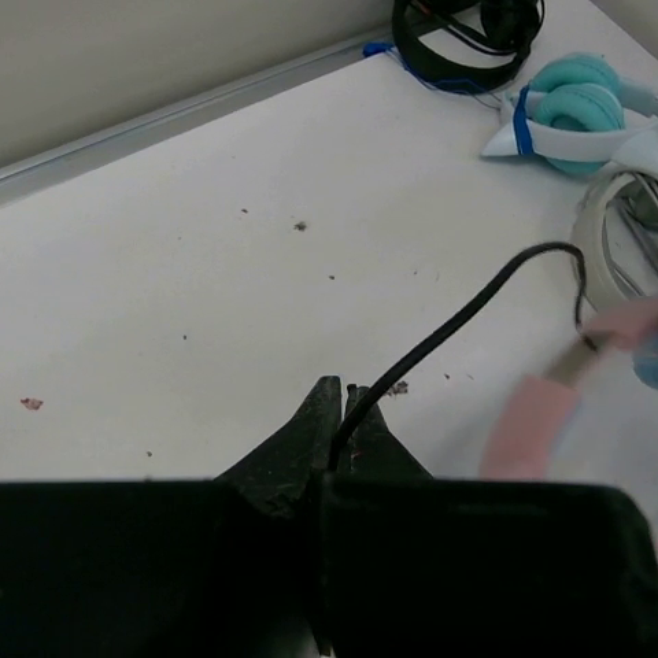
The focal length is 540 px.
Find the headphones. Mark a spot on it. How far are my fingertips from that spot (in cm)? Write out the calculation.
Where the fingertips would meet: at (345, 394), depth: about 14.9 cm
Headphones: at (564, 117), depth: about 50.8 cm
Ahead = object depth - fingertip depth = 50.8 - 14.9 = 35.9 cm
Right of the fingertips: about 19.3 cm
Down from the fingertips: about -22.2 cm
Straight-line distance = sqrt(ahead^2 + right^2 + down^2) = sqrt(35.9^2 + 19.3^2 + (-22.2)^2) = 46.4 cm
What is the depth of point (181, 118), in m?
0.515
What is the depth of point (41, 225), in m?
0.443
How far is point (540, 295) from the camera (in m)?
0.495
